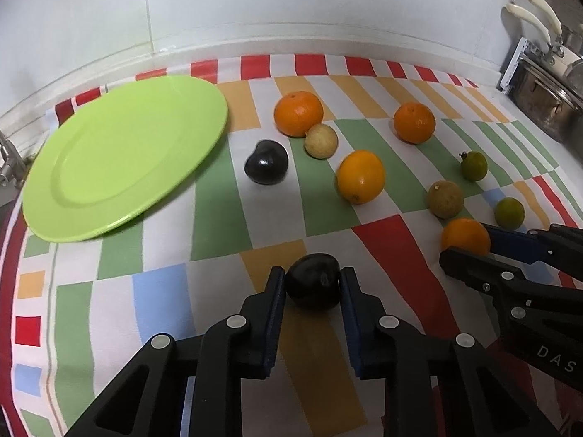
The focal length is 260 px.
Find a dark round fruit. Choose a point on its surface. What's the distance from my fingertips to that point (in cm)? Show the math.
Where the fingertips would meet: at (311, 276), depth ~ 13.1 cm
Dark round fruit: at (311, 280), depth ~ 10.9 cm
Ahead = object depth - fingertip depth = 10.9 - 13.1 = -2.2 cm
Right of the fingertips ~ 0.0 cm
Down from the fingertips ~ -0.4 cm
Total distance = sqrt(ahead**2 + right**2 + down**2) = sqrt((-2.2)**2 + 0.0**2 + (-0.4)**2) = 2.2 cm
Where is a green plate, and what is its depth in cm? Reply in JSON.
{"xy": [131, 144], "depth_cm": 17.8}
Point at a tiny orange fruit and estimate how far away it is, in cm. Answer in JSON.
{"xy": [414, 121], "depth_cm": 20.4}
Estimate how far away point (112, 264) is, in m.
0.12
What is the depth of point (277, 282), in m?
0.10
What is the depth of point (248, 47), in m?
0.27
